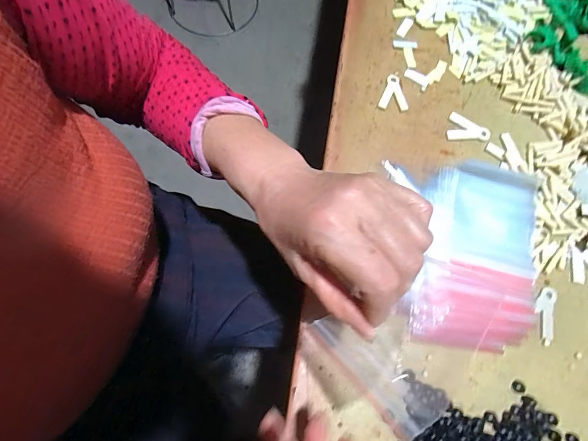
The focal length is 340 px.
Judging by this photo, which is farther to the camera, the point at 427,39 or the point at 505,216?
the point at 427,39

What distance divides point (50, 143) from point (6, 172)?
0.03m

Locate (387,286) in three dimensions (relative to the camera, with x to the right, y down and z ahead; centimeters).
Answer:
(4.8, 3.4, 17.3)

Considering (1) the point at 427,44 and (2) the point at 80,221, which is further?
(1) the point at 427,44

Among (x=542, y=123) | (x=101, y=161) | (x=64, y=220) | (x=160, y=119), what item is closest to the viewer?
(x=64, y=220)

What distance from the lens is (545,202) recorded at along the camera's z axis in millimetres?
333

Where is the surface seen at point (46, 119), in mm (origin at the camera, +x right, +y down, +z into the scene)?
(-150, -61, 206)

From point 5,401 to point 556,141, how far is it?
54.2cm

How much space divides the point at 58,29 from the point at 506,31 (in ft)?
1.47

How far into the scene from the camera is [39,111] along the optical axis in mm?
201

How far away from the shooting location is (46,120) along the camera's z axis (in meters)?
0.21

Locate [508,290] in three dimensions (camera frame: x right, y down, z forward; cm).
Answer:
(18.8, 6.1, 29.7)

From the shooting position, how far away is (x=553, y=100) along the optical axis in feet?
1.20

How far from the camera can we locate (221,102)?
0.924ft

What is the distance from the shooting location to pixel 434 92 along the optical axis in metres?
0.37

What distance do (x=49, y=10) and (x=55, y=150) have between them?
83mm

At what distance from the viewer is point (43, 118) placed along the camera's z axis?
0.669 ft

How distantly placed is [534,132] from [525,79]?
0.211 ft

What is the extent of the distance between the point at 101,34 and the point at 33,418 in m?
0.29

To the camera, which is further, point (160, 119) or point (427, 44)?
point (427, 44)

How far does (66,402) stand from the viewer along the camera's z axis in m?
0.28

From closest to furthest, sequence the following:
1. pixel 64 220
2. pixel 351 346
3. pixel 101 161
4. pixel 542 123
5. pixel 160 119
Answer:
pixel 64 220, pixel 101 161, pixel 351 346, pixel 160 119, pixel 542 123

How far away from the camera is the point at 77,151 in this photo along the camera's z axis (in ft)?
0.77
